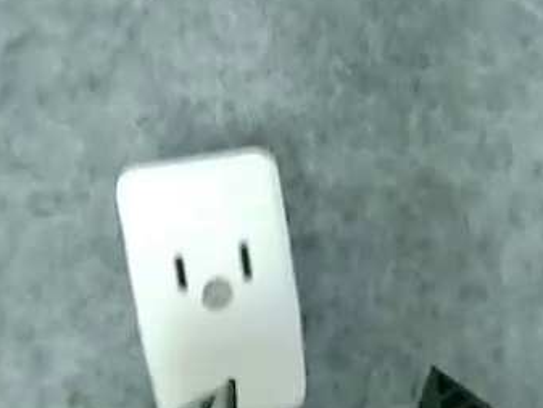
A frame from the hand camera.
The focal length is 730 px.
**How much greater is the camera distance to point (413,320) than to the white socket block at (211,281)? I need it in centimeters. Just the number.**
2.7

**Depth estimate for point (422,16), please. I need it in centimeters. Just the number.**
17.3

**How far from the camera would you say point (418,121) is? I need it in centimeters. Just the number.**
16.8

**Let me check the distance from the white socket block at (211,281) to point (332,278). I need it in centimeters. Just the number.**
3.6

**camera to point (332,278) distance pls
I need it in centimeters. Just the number.**
15.8

**How far does point (335,276) sit from point (289,181)? I need it in centimeters. Just the number.**
2.3

